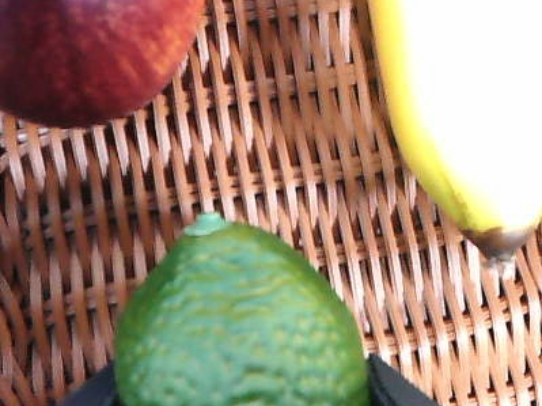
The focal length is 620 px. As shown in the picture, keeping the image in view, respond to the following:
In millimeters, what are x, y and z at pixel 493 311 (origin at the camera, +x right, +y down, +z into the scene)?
(59, 29, 165)

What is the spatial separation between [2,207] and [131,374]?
0.075 meters

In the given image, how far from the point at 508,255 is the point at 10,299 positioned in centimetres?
11.6

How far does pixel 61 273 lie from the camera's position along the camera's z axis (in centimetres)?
15.2

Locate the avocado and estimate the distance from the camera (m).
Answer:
(239, 403), 0.090 m

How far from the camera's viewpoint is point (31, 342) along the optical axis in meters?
0.150

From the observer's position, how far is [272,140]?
0.162 metres

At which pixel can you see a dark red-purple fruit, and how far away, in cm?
(23, 2), 10.0 cm

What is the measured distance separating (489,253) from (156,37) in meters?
0.083

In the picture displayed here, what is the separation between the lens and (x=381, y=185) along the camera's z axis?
164 mm

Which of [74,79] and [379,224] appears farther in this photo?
[379,224]

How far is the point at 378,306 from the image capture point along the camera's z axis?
0.162 metres

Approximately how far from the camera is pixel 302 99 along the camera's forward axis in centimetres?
16.1

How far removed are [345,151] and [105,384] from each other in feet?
0.284

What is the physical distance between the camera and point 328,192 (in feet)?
0.528

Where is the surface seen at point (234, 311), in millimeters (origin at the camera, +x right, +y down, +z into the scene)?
(-6, 17, 97)

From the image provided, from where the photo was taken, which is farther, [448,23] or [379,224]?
[379,224]

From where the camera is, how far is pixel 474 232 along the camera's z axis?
0.134 meters

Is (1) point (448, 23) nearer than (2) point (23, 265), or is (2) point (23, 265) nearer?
(1) point (448, 23)
